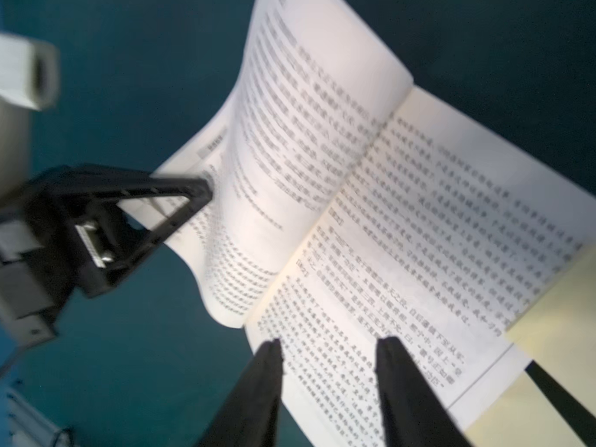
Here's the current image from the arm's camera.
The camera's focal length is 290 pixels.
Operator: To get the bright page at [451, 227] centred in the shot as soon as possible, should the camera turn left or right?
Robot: Right.
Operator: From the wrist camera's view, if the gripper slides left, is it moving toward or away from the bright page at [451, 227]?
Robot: Away from.
